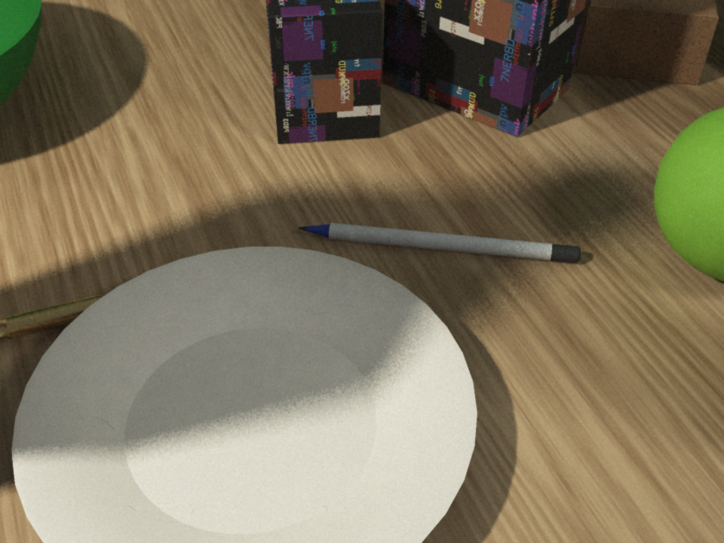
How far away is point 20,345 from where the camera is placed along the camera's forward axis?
14.92 inches

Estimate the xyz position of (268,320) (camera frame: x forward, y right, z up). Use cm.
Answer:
(38.3, -4.1, -2.2)

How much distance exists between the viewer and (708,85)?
0.534 meters

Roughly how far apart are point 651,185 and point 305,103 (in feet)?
0.625

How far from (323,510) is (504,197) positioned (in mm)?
206

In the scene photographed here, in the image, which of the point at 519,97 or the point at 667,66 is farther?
the point at 667,66

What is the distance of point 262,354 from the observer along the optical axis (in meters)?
0.371

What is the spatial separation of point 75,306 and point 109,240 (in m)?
0.055

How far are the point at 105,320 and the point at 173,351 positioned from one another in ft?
0.104

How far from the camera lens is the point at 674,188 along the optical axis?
0.383 m

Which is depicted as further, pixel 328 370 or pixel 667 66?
pixel 667 66

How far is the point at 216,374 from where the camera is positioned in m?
0.363

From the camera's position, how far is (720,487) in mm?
329

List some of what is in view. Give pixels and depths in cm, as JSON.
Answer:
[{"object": "plate", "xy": [246, 409], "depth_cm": 35.0}]

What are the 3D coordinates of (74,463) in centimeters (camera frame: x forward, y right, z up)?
(32.2, -10.6, -7.1)

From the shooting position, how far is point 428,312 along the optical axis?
1.214ft

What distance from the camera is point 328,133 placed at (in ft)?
1.594

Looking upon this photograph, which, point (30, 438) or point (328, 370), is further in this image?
point (328, 370)
